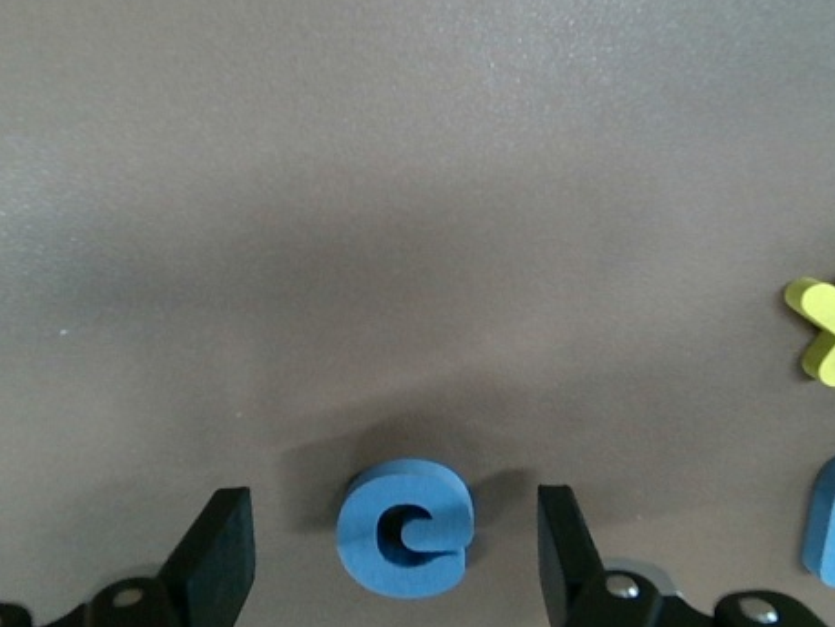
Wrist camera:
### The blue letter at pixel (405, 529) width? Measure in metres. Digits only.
0.032

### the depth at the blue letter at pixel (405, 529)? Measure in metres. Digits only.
0.162

